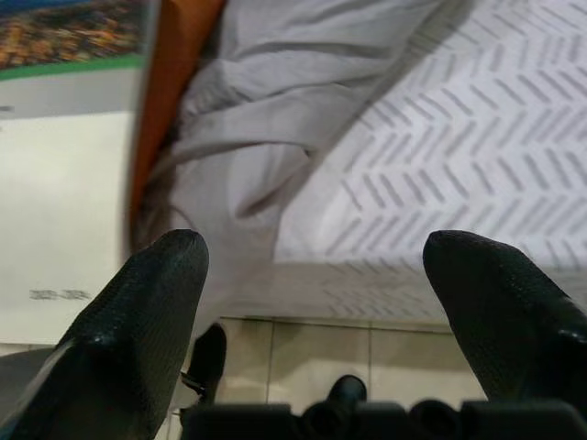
Operator: how far away is the point at x=386, y=328 from the camera in this shot
Robot: 68.8 cm
Operator: Quick one: depth of the point at x=481, y=262?
Robot: 7.8 cm
Operator: I want to know how far the point at x=413, y=177 is from the camera.
Robot: 30.3 cm
Operator: Given the point at x=311, y=286 and the point at x=482, y=332, return the one farther from the camera.
Robot: the point at x=311, y=286
Operator: How far is the point at x=55, y=48 from me, looking through this camera?
Robot: 24.7 cm
Operator: Quick one: depth of the point at x=377, y=161?
Robot: 31.2 cm
Operator: Quick check: how far is the point at x=481, y=262 from the point at x=377, y=161?
Robot: 24.2 cm
